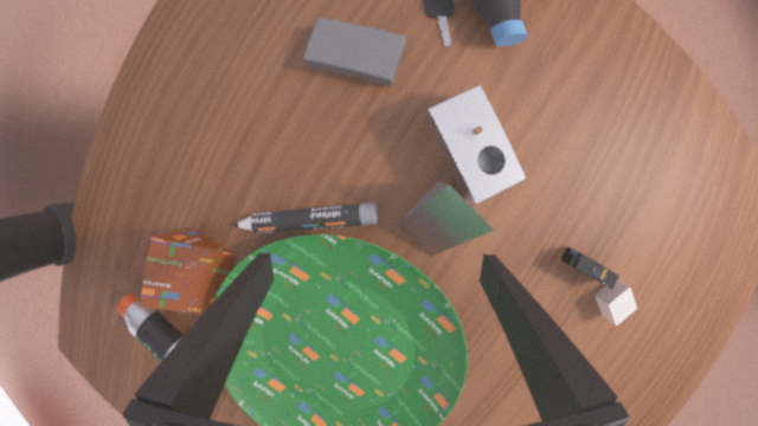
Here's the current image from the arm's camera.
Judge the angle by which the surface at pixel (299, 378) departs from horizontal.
About 0 degrees

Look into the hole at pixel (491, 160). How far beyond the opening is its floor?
About 0.039 m

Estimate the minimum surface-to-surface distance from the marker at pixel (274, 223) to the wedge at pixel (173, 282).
About 0.029 m

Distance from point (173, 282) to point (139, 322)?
About 0.085 m

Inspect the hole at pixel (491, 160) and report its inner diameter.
About 0.022 m

